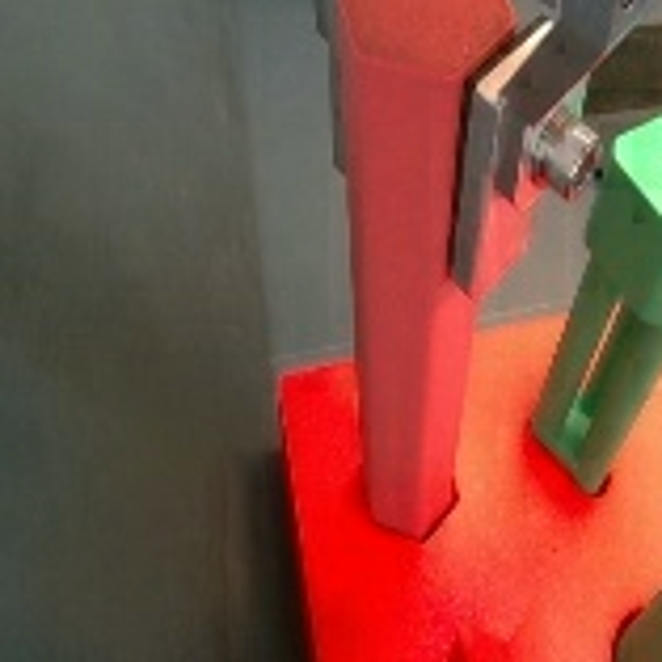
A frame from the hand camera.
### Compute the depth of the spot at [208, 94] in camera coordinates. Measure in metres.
0.369

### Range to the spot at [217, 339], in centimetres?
28.8

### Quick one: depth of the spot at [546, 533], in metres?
0.230

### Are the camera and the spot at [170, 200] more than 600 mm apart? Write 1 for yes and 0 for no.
0

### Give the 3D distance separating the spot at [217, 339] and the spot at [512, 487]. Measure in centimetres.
13.2

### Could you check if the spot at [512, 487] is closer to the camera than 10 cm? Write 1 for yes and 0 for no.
0

